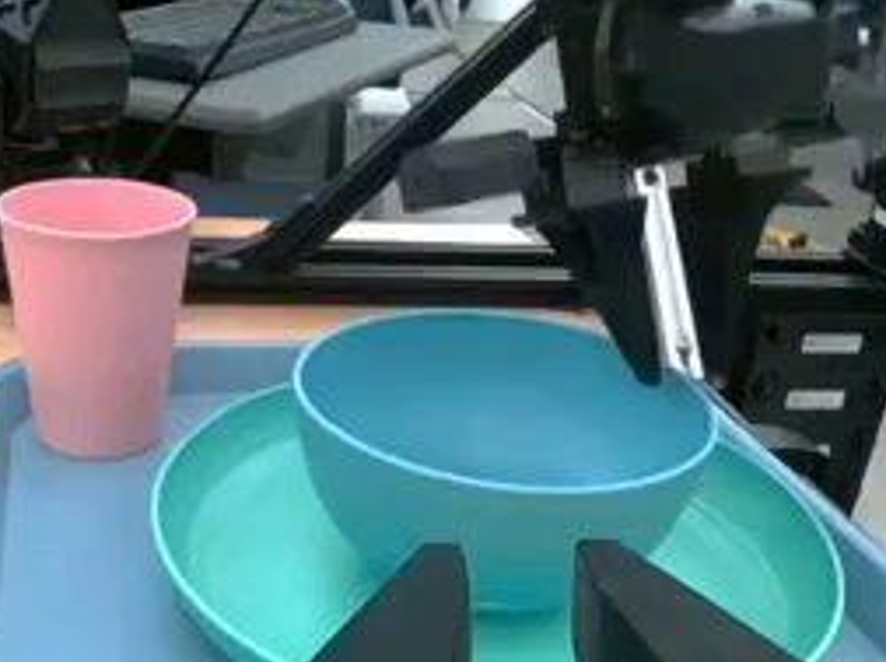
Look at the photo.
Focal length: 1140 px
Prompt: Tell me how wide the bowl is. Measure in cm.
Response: 14.6 centimetres

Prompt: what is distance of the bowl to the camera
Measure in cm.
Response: 47.9 centimetres

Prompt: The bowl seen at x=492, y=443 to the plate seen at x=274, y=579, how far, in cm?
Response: 11.4 centimetres

